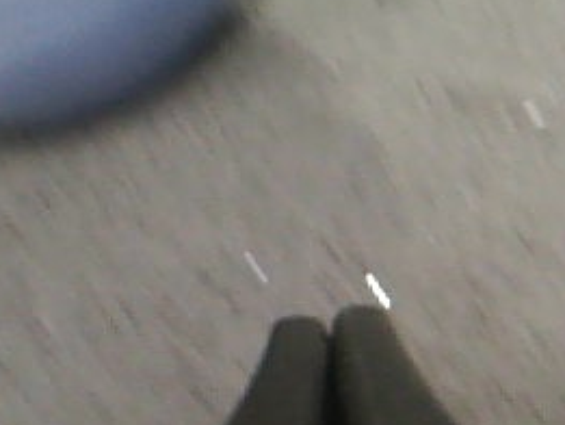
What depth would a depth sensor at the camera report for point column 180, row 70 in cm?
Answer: 28.6cm.
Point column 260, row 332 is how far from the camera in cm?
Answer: 20.2cm.
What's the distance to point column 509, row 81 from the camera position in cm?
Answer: 23.7cm.
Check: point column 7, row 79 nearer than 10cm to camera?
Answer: No.
